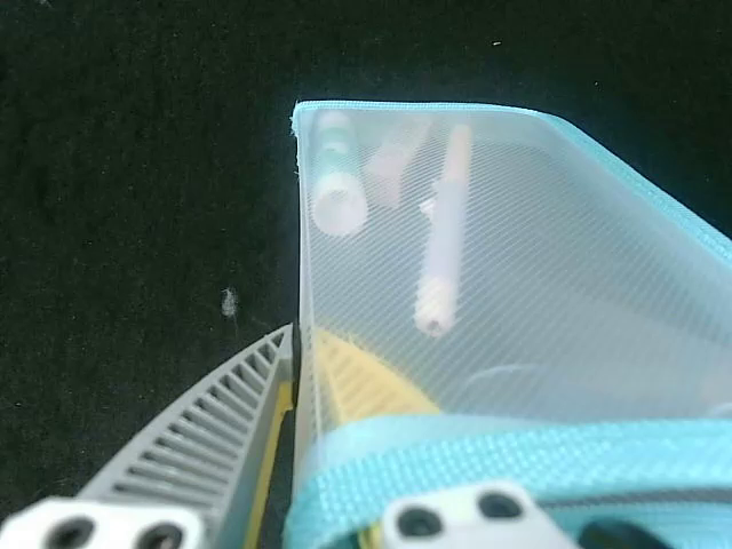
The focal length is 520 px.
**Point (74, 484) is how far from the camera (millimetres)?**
232

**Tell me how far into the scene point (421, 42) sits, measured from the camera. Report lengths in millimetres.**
259

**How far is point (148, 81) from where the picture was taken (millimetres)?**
254

